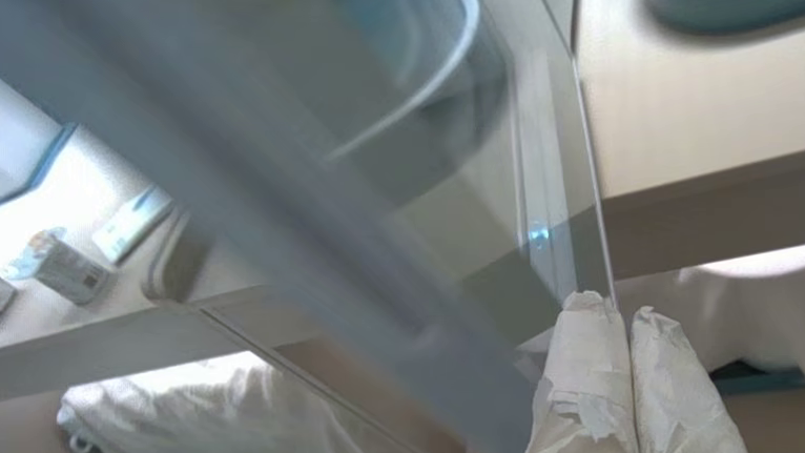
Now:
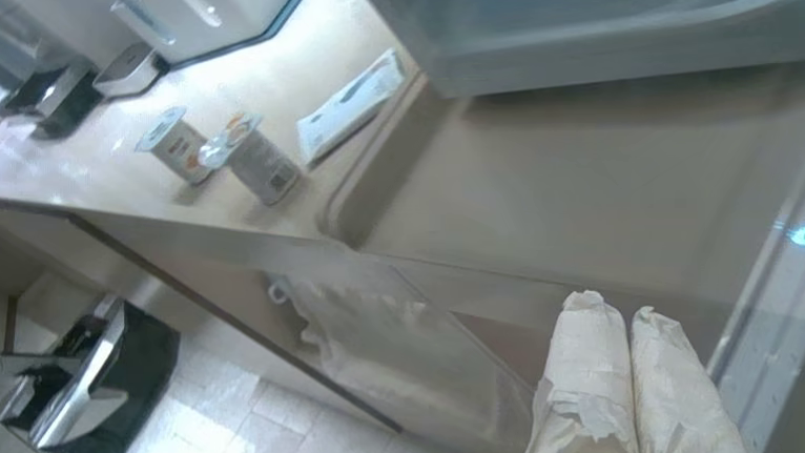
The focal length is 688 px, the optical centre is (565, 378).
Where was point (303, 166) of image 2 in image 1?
[109, 266]
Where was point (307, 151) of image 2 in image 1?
[110, 254]
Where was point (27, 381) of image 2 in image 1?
out of view
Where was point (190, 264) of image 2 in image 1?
out of view
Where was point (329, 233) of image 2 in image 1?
[156, 296]
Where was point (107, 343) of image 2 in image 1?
out of view
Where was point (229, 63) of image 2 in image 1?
out of view
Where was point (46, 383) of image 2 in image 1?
out of view
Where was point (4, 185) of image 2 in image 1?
out of view
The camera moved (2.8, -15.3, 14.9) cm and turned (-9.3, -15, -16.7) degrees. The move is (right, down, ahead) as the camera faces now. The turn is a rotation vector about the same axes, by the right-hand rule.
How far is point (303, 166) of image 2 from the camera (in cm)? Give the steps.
Match in image 1: (109, 266)
Lens distortion: small
Without the rotation = (109, 266) rotated by (9.3, 15, 16.7) degrees = (378, 74)
Disparity in y = 74 - 166 = -92 px
Pixels from centre = 74 - 378 = -304 px
Depth = (focal length * move down - pixels from centre * move ahead) / disparity = (688 * (-15.3) - (-304) * 14.9) / (-92) = (-10526.4 - (-4529.6)) / (-92) = -5996.8 / (-92) = 65.2 cm
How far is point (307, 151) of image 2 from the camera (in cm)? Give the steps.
Match in image 1: (110, 254)
Lens distortion: small
Without the rotation = (110, 254) rotated by (9.3, 15, 16.7) degrees = (381, 62)
Disparity in y = 62 - 151 = -89 px
Pixels from centre = 62 - 378 = -316 px
Depth = (focal length * move down - pixels from centre * move ahead) / disparity = (688 * (-15.3) - (-316) * 14.9) / (-89) = (-10526.4 - (-4708.4)) / (-89) = -5818 / (-89) = 65.4 cm
